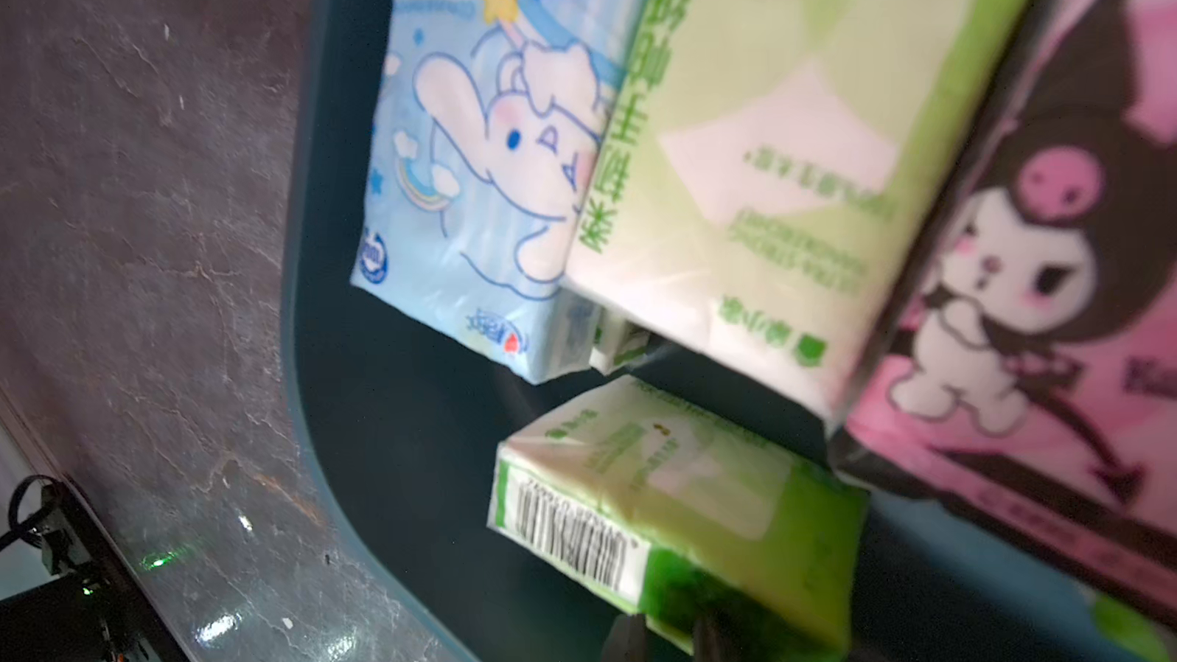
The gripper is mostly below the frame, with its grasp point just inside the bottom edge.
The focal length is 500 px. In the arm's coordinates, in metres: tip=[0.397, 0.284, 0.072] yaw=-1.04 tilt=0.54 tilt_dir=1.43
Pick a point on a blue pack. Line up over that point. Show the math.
Blue pack: at (517, 11)
Where the gripper would land: (668, 640)
Gap right in the image ≈ -0.023 m
Gap up in the image ≈ 0.105 m
Image right, in the arm's axes = (cos(yaw), sin(yaw)) = (cos(-1.04), sin(-1.04)) = (0.506, -0.862)
Image up, in the arm's axes = (-sin(yaw), cos(yaw)) = (0.862, 0.506)
Move = gap right × image right + gap up × image up = -0.023 × (0.506, -0.862) + 0.105 × (0.862, 0.506) = (0.079, 0.073) m
Target = tip + move = (0.397, 0.284) + (0.079, 0.073) = (0.476, 0.357) m
Length of the move = √(0.079² + 0.073²) = 0.108 m
Lined up before moving (within 0.02 m)? 0.108 ≥ 0.02, so no
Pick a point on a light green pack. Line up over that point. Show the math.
Light green pack: at (668, 509)
Where the gripper would land: (668, 640)
Gap right in the image ≈ -0.002 m
Gap up in the image ≈ 0.023 m
Image right, in the arm's axes = (cos(yaw), sin(yaw)) = (cos(-1.04), sin(-1.04)) = (0.506, -0.862)
Image up, in the arm's axes = (-sin(yaw), cos(yaw)) = (0.862, 0.506)
Move = gap right × image right + gap up × image up = -0.002 × (0.506, -0.862) + 0.023 × (0.862, 0.506) = (0.019, 0.013) m
Target = tip + move = (0.397, 0.284) + (0.019, 0.013) = (0.416, 0.297) m
Length of the move = √(0.019² + 0.013²) = 0.023 m
Lined up before moving (within 0.02 m)? 0.023 ≥ 0.02, so no
